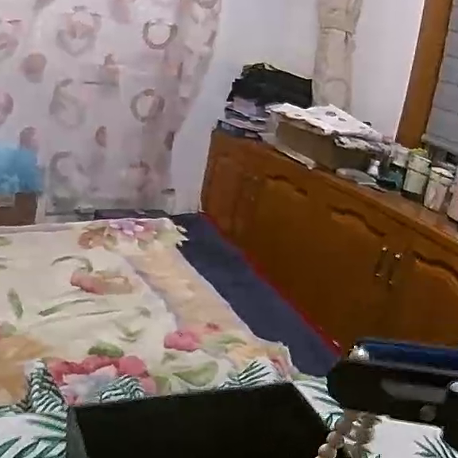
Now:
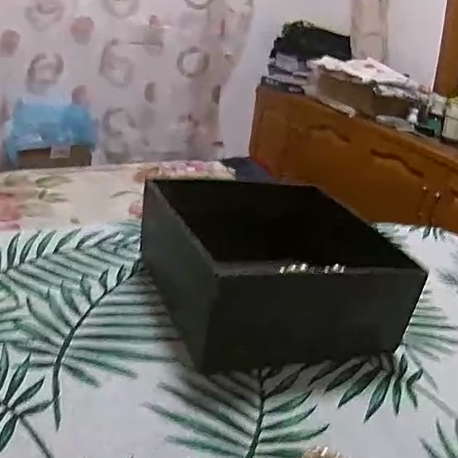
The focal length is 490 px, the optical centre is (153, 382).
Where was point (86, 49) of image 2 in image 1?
[37, 88]
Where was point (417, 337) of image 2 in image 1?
out of view
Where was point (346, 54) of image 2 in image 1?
[307, 99]
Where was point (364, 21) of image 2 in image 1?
[328, 65]
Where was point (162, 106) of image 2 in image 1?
[113, 151]
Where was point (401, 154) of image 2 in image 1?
[360, 210]
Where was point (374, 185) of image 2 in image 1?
[331, 244]
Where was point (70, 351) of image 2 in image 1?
out of view
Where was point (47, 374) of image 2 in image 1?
out of view
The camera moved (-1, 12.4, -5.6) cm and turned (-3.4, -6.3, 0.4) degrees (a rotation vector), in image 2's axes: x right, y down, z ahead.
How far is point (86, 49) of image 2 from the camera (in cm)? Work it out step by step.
Same point in image 1: (37, 88)
Lens distortion: too large to triangulate
Depth by eye ≈ 167.8 cm
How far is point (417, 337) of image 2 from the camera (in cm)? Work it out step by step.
Same point in image 1: out of view, so can't triangulate
Depth by eye ≈ 28.0 cm
